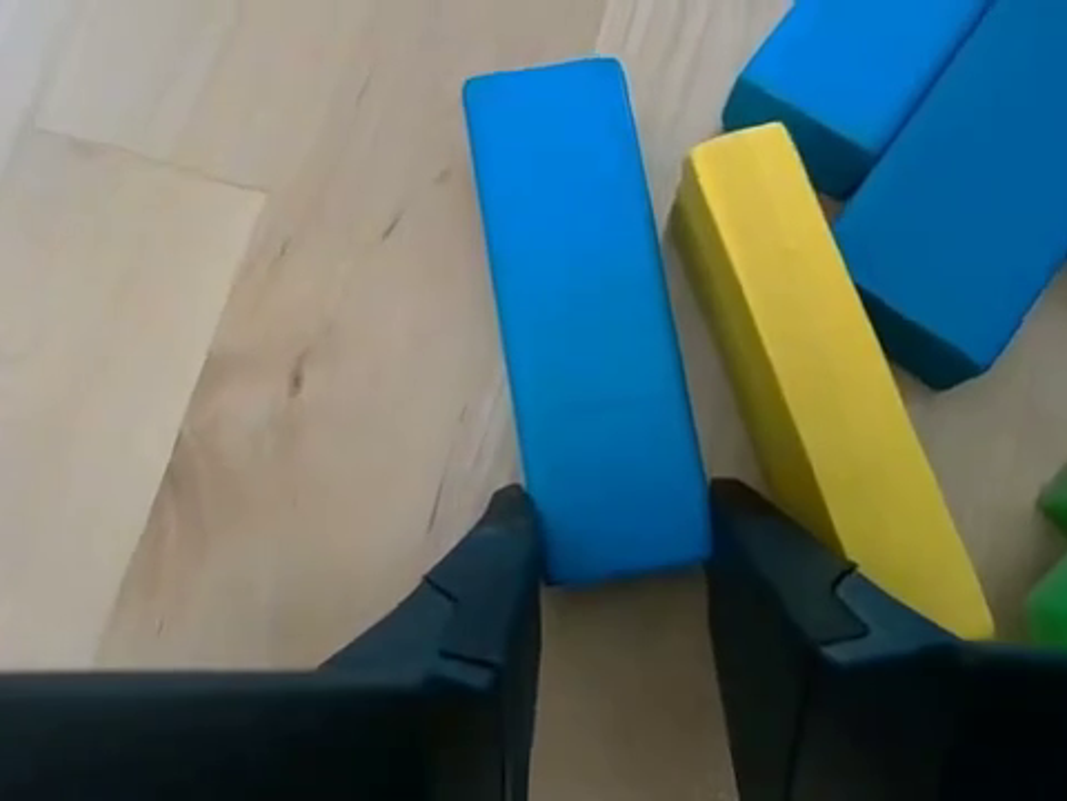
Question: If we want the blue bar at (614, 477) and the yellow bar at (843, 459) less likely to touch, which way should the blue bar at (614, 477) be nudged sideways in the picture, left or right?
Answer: left

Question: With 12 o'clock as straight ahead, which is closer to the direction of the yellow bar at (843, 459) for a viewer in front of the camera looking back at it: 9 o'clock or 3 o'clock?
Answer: 9 o'clock

